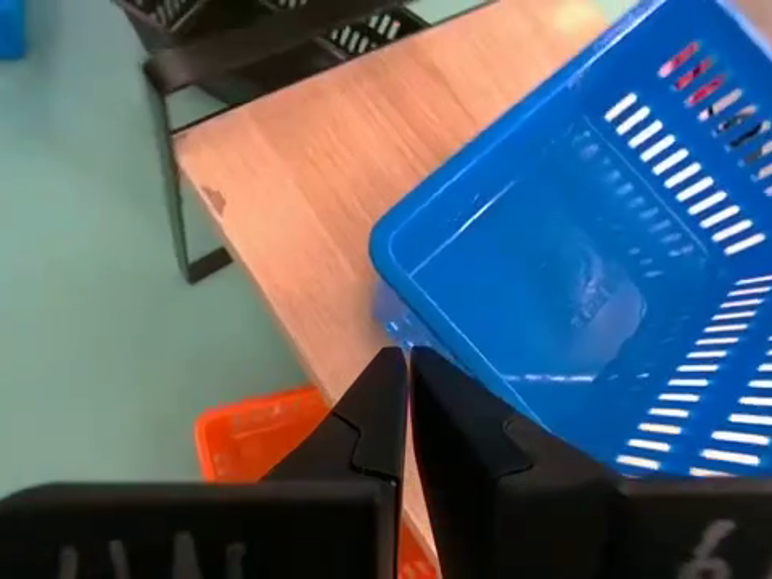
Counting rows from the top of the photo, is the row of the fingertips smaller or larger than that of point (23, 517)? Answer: Smaller
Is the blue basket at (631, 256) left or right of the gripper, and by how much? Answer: 97 millimetres right
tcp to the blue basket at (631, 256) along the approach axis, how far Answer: Roughly 110 millimetres
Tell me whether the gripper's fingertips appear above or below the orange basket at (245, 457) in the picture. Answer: Above
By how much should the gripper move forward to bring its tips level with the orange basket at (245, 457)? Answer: Roughly 131 millimetres
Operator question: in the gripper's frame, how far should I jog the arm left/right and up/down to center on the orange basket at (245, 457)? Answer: 75 millimetres left, 124 millimetres down
